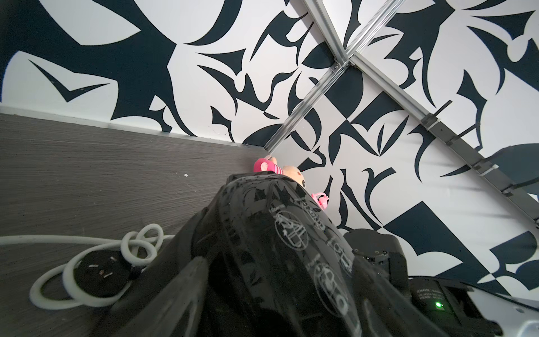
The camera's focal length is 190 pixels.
(1) Give me the in-plane correction for aiming the gripper at the plug at (96, 271).
Solution: 191 millimeters to the left and 101 millimeters down should do it.
(2) How far ahead of your fingertips is the plug at (96, 271), counting only the way the gripper faces?
Solution: About 68 millimeters.
